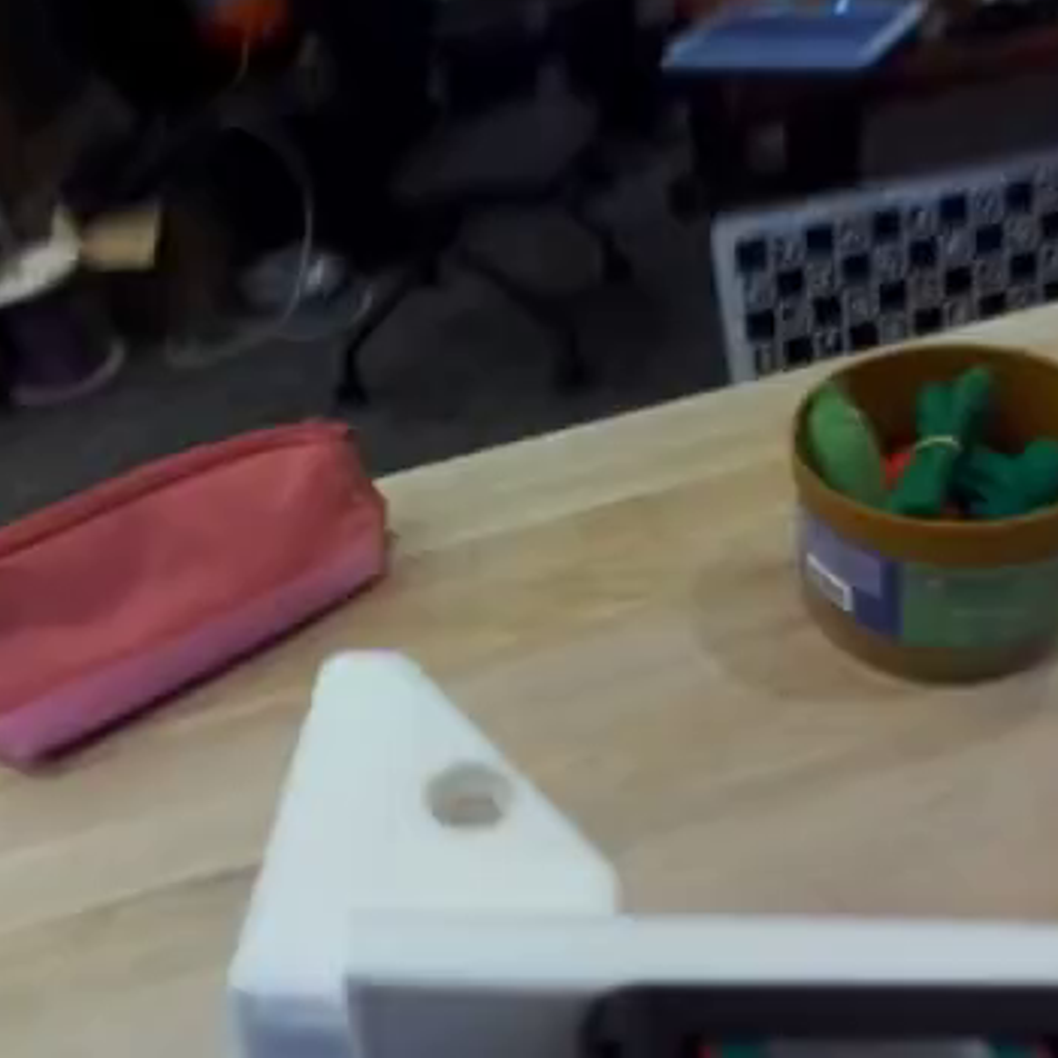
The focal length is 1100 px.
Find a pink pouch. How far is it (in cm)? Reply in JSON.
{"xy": [143, 584], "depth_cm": 55.3}
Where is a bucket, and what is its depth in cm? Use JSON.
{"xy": [959, 587], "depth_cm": 44.3}
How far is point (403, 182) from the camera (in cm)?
236.5
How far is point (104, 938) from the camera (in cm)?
45.5
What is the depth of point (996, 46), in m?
1.421
